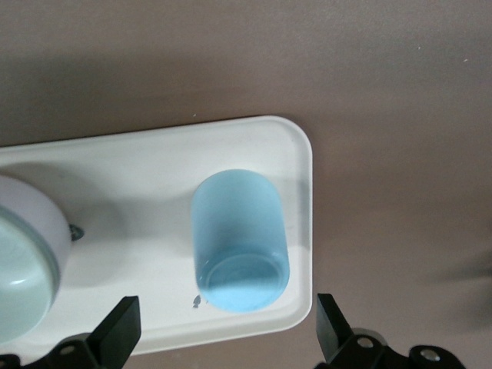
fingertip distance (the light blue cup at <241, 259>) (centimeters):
2.4
